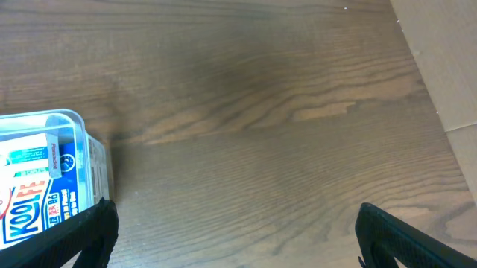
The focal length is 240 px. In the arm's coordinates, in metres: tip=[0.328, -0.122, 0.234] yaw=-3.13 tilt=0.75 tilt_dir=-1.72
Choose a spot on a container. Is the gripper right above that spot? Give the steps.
Container: at (85, 155)
Going straight down, the gripper lands at: (209, 213)
Offset right in the picture ≈ -0.128 m
Offset up in the picture ≈ 0.053 m
Picture right, in the arm's axes = (cos(yaw), sin(yaw)) = (cos(-3.13), sin(-3.13)) = (-1.000, -0.012)
Picture up, in the arm's axes = (-sin(yaw), cos(yaw)) = (0.012, -1.000)
Move = offset right · picture right + offset up · picture up = -0.128 · (-1.000, -0.012) + 0.053 · (0.012, -1.000) = (0.129, -0.051) m
New position = tip + move = (0.328, -0.122) + (0.129, -0.051) = (0.457, -0.173) m
Distance to move = √(0.129² + (-0.051)²) = 0.139 m
Lined up (within 0.02 m)? 0.139 ≥ 0.02, so no
